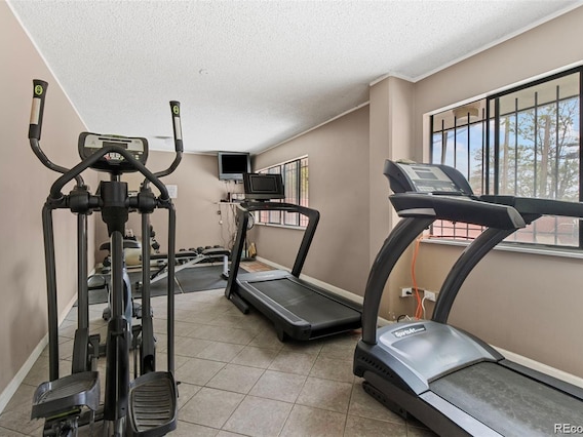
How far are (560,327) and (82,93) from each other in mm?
4633

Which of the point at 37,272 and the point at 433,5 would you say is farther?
the point at 37,272

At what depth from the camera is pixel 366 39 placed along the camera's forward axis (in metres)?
2.20

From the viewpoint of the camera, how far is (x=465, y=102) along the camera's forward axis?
2.48m

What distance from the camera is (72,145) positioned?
3306 millimetres

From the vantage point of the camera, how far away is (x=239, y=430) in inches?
60.5

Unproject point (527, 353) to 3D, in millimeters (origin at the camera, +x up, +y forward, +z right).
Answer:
(-936, 2054, 1634)

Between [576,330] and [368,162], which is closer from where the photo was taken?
[576,330]

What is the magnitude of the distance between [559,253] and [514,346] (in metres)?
0.73

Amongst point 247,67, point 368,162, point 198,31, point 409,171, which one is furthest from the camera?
point 368,162

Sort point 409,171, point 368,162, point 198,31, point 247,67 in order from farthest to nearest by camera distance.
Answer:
1. point 368,162
2. point 247,67
3. point 198,31
4. point 409,171

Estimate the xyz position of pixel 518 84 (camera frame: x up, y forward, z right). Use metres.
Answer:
(0.97, 2.16, 1.65)

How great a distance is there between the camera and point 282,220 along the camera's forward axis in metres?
5.70

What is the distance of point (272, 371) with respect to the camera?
6.85 ft

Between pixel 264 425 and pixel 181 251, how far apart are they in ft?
12.3

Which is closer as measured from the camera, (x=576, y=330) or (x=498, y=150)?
(x=576, y=330)

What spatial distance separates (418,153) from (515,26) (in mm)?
1112

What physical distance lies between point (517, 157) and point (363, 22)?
151cm

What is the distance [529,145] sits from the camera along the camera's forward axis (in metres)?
2.18

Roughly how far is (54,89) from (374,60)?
2.89 m

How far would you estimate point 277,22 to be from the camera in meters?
1.99

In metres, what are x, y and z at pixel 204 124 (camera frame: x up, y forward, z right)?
(1.36, 4.31, -1.26)

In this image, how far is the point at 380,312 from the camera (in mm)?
2899
